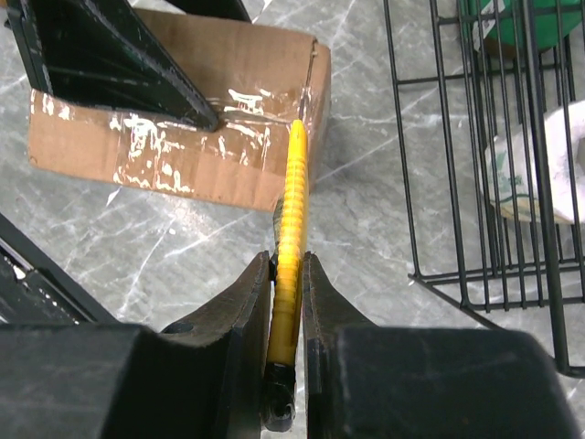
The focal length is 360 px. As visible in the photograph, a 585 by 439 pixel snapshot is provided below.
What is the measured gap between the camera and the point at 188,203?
433mm

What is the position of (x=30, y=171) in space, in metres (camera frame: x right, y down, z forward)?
(-0.339, -0.058, 0.448)

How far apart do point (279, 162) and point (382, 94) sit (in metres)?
0.254

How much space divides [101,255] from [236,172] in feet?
1.077

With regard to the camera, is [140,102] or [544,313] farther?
[544,313]

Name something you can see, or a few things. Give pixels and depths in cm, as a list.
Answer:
- express box (260,64): 19.5 cm
- knife (294,183): 14.7 cm

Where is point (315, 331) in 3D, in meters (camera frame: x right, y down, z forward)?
(0.003, 0.023, 0.072)

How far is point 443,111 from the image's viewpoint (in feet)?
0.862

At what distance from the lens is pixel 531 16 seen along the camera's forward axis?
158mm

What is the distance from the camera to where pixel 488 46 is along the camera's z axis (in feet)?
1.151

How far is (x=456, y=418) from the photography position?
2.9 cm

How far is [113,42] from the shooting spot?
0.155 meters

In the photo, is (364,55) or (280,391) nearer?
(280,391)

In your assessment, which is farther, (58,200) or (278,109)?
(58,200)

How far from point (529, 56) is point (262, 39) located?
0.130 m

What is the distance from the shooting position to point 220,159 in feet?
0.673

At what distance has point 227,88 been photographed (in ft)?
0.651

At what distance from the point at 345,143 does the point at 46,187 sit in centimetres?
37.7
